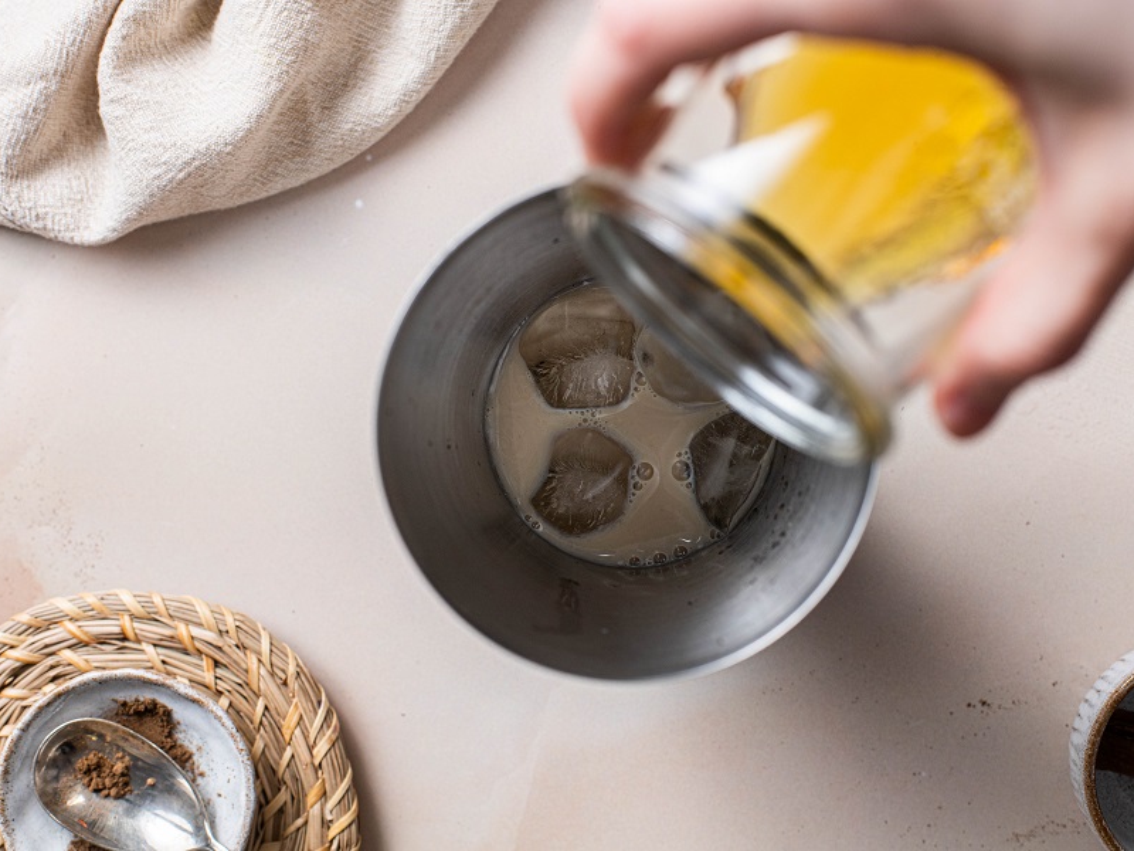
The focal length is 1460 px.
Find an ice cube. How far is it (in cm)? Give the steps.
Pixel: (580, 349)
Endpoints: (576, 407), (586, 287)
Size in pixels = √((586 − 576)² + (407 − 287)²) = 120 px
True size ≈ 3.1 cm
Depth = focal length × true size / size in pixels = 1460 × 3.1 / 120 = 37.7 cm
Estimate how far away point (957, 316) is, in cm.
22.4
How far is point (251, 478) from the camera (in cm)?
38.0
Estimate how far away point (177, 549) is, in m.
0.383
